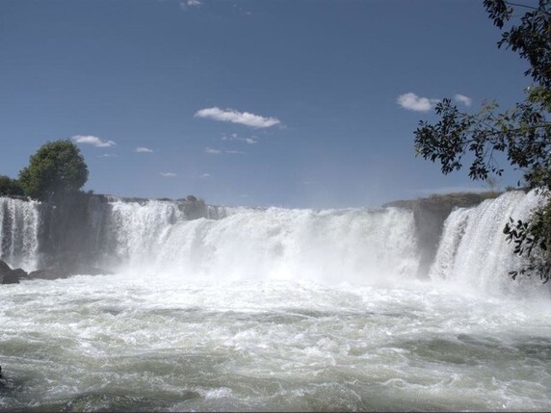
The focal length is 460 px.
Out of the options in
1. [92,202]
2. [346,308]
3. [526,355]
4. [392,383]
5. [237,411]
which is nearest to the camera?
[237,411]

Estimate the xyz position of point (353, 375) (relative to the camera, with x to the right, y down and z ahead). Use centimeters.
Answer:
(133, 291, 790)

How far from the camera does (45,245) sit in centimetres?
3258

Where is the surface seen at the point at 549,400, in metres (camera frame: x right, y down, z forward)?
(4.06, 2.87, 6.85)

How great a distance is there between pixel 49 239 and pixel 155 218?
25.5 ft

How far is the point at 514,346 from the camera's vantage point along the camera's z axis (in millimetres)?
10153

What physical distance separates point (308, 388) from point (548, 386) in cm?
391

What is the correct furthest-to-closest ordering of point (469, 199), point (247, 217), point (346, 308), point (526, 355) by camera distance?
point (247, 217) → point (469, 199) → point (346, 308) → point (526, 355)

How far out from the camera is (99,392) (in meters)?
7.02

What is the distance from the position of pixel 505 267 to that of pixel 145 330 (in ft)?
42.8

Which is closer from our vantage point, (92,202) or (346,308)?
(346,308)

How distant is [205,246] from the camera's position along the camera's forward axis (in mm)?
28743

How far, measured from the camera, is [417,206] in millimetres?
24018

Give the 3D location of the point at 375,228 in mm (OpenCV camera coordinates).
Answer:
(5533, 1231, 25541)

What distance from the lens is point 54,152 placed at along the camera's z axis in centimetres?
3864

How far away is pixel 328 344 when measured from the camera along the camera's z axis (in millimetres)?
10094

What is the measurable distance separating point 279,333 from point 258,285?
9658mm

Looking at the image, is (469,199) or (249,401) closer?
(249,401)

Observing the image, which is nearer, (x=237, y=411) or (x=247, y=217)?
(x=237, y=411)

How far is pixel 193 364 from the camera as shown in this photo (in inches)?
336

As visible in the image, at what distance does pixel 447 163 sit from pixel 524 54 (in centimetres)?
175

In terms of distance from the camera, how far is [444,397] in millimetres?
6888

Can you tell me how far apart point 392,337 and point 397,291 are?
28.0 ft
